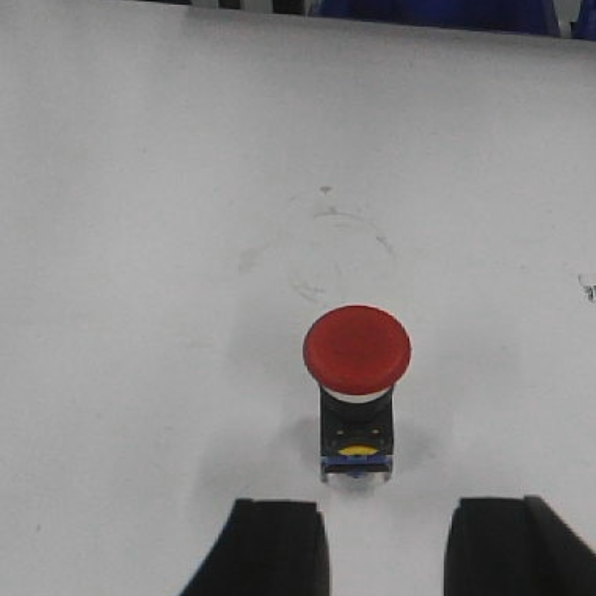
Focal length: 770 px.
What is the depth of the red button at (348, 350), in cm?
27.3
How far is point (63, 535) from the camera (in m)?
0.304
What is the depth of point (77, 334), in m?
0.357
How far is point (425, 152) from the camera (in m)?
0.444
